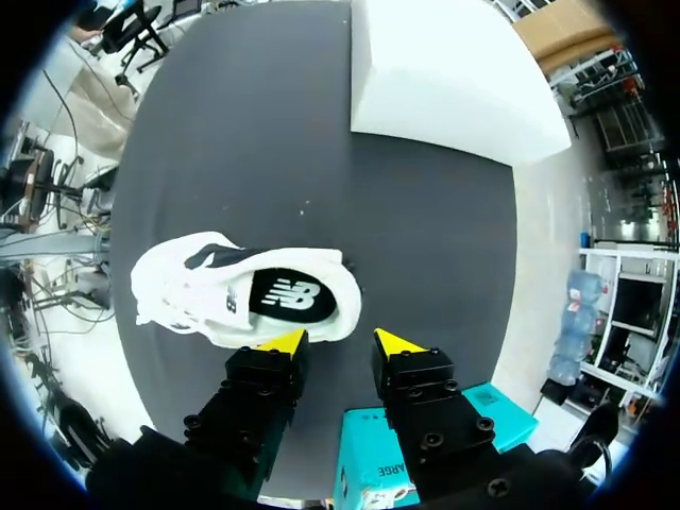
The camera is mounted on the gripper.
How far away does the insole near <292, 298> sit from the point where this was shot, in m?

0.227 m

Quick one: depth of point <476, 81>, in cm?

14.0 cm

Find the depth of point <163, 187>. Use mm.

240 mm

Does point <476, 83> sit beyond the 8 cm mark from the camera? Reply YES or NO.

YES

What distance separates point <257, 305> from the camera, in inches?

8.8 in

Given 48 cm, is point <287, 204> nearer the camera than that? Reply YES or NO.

YES

